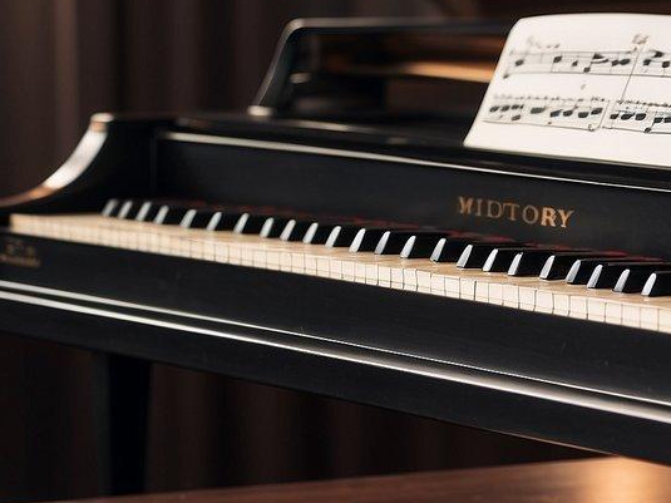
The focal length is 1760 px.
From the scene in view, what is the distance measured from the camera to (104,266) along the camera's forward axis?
2.22 m

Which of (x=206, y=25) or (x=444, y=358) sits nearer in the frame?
(x=444, y=358)

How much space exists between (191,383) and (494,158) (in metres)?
2.15

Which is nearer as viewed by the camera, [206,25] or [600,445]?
[600,445]

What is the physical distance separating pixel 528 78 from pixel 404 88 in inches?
34.1

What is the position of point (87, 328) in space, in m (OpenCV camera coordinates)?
(-0.32, 0.10, 2.25)

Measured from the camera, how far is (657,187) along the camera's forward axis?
183cm

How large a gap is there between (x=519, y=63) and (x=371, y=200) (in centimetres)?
25

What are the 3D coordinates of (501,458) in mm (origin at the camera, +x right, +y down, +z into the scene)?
(369, 461, 3889)

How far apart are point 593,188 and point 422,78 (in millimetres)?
691

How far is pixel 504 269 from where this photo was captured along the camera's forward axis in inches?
73.5

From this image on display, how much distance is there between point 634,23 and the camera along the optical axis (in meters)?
2.00

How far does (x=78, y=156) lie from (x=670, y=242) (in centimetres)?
94

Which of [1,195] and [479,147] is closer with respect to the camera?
[479,147]

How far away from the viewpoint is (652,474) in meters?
2.05

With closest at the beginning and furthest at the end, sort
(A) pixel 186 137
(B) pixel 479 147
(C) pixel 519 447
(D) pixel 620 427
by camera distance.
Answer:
(D) pixel 620 427
(B) pixel 479 147
(A) pixel 186 137
(C) pixel 519 447

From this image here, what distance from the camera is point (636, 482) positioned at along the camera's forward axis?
201cm

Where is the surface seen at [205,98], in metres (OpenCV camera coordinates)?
(-0.30, -0.35, 4.09)

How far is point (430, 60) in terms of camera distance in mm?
2569

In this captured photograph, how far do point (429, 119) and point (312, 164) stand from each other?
1.00ft

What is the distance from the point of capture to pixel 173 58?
407cm

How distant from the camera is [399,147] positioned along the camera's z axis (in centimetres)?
213

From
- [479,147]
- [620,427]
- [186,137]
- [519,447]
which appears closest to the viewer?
[620,427]
